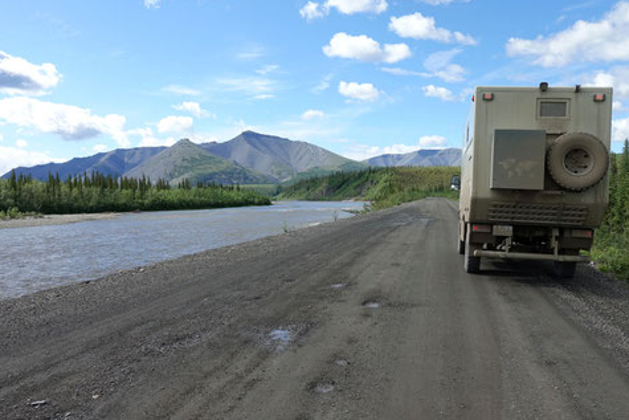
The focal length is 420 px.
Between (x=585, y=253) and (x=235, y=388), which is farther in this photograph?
(x=585, y=253)

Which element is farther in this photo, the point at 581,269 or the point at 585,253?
the point at 585,253

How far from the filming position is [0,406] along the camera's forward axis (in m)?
3.86

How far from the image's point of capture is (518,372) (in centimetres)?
423

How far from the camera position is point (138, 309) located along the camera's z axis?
7.17 meters

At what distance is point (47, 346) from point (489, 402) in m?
5.24

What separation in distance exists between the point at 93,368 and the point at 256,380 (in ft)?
6.09

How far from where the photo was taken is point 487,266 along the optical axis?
33.6 ft

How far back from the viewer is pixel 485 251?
868 cm

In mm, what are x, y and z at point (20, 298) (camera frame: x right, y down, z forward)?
(-5766, 1741, 8537)

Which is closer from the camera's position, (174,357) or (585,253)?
(174,357)

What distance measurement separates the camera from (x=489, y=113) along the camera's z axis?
8018 mm

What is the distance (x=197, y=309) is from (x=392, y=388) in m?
4.03

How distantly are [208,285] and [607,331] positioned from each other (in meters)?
7.05

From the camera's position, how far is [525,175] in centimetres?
764

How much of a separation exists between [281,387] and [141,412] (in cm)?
121

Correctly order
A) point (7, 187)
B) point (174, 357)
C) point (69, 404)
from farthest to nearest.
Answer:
1. point (7, 187)
2. point (174, 357)
3. point (69, 404)

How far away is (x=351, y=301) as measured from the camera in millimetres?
7135

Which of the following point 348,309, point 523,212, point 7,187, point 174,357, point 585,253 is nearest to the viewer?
point 174,357

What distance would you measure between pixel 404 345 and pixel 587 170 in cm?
518

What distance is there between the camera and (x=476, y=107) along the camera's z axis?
807 cm

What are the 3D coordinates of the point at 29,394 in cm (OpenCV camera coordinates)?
(-266, 172, 408)

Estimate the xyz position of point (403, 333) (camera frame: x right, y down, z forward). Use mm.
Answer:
(1184, 1629, 5489)
